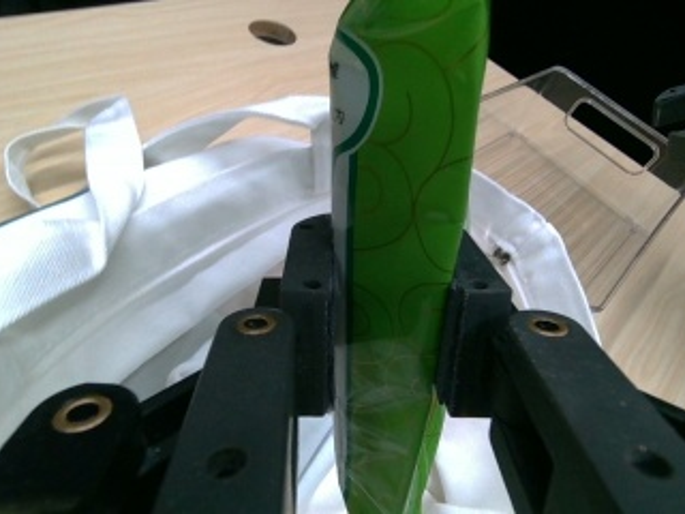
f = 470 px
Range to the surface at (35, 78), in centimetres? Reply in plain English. The camera sees the surface at (35, 78) at a depth of 33.9 cm.
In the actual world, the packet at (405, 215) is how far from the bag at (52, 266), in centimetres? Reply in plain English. The direct distance between the packet at (405, 215) and the bag at (52, 266) works out to 12.0 cm.
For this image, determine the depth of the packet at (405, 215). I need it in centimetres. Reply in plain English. The estimated depth of the packet at (405, 215) from the camera is 7.7 cm.
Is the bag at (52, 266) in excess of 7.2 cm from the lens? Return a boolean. true
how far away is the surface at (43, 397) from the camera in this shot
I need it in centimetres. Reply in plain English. From the viewpoint of this photo, the surface at (43, 397) is 16.1 cm away.
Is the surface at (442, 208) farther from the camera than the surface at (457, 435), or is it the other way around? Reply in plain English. In this photo, of the surface at (442, 208) and the surface at (457, 435), the more distant one is the surface at (457, 435).
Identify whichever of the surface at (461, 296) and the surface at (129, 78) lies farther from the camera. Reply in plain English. Between the surface at (461, 296) and the surface at (129, 78), the more distant from the lens is the surface at (129, 78).
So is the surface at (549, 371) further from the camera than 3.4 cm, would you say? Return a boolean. true
